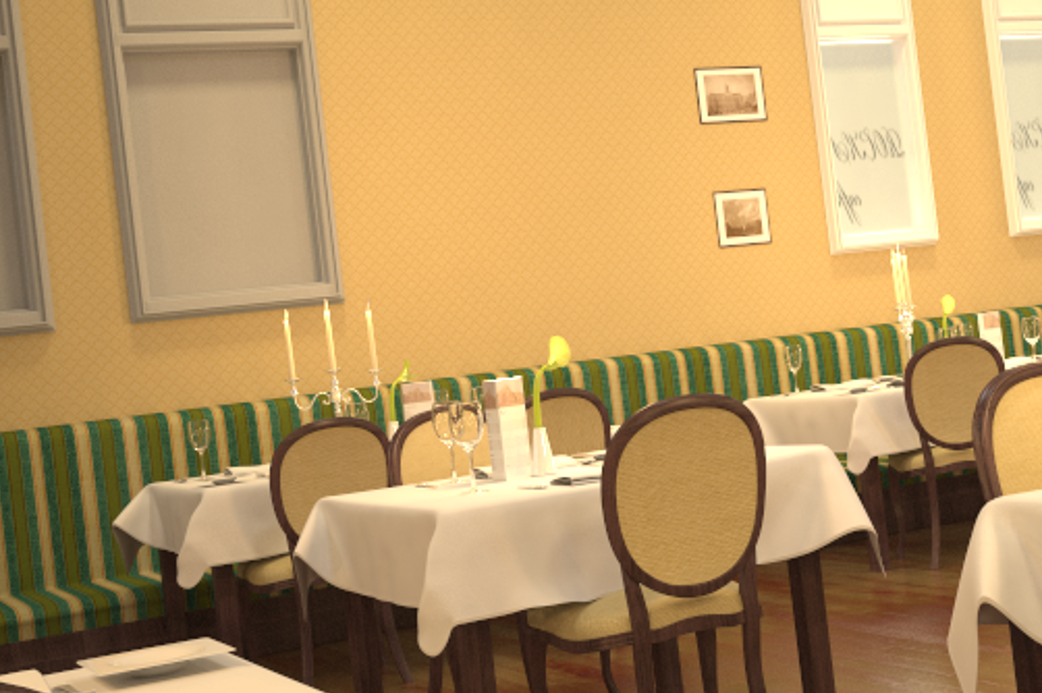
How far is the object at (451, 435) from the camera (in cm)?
517.0
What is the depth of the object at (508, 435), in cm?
504.9
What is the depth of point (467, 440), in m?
4.655
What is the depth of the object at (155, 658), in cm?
224.8
